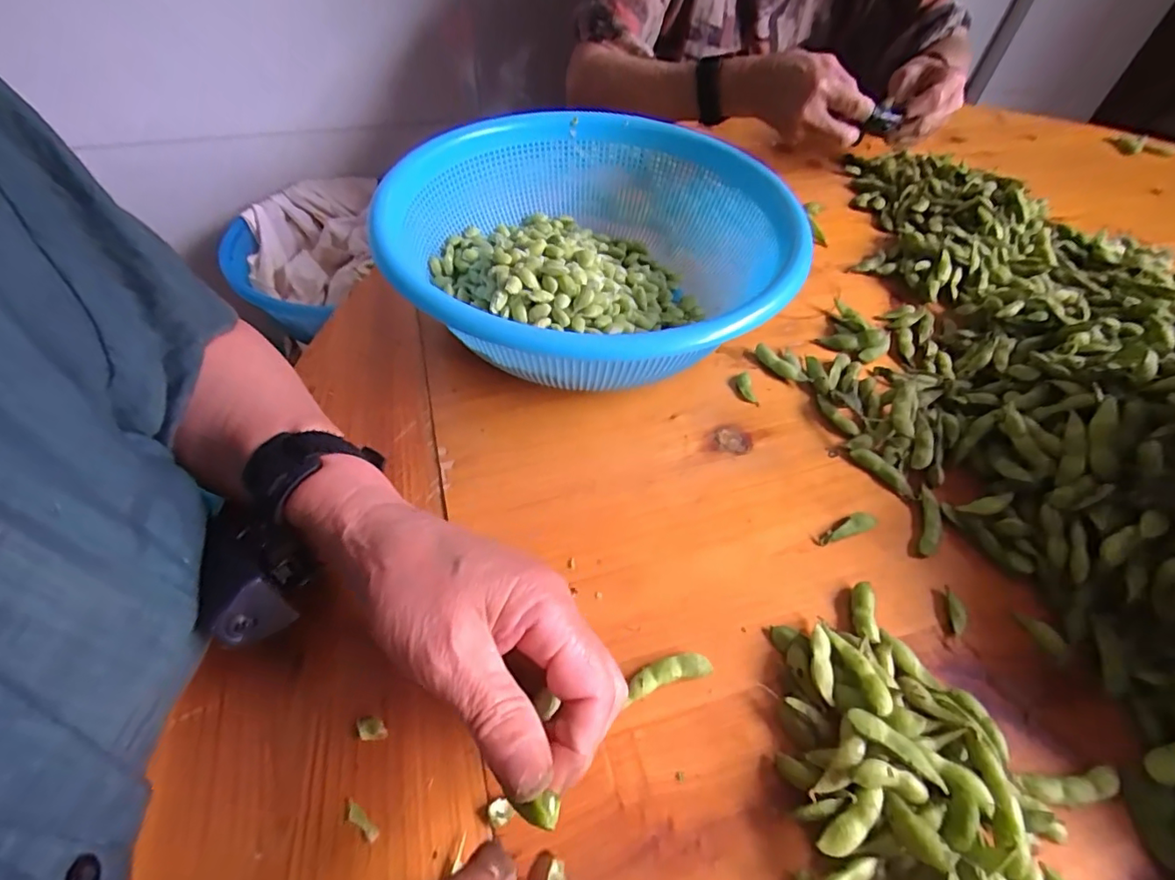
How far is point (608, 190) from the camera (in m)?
0.333
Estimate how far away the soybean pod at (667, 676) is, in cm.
26.2
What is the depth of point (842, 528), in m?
0.318
